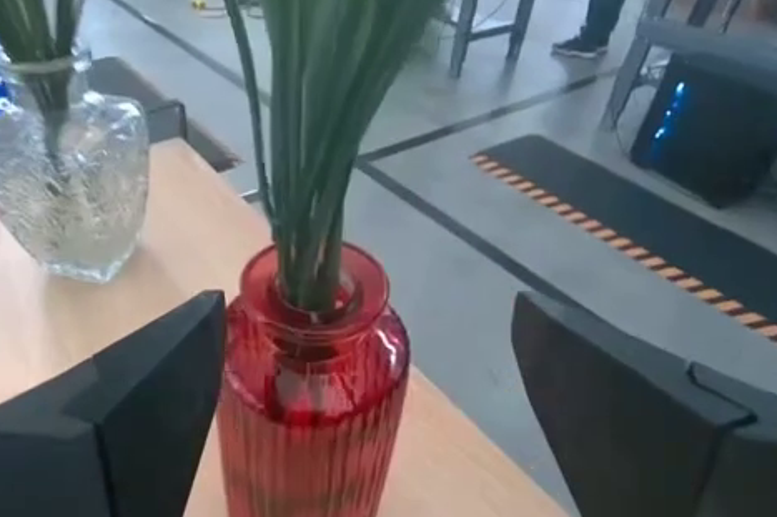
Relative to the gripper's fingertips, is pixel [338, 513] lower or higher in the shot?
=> Lower.
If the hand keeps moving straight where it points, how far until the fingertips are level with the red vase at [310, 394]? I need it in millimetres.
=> 9 millimetres.
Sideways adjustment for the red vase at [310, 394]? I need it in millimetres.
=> Left: 12 millimetres.
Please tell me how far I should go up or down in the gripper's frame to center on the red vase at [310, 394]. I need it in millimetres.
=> Down: 24 millimetres.
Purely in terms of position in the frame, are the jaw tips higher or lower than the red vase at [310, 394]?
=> Higher.
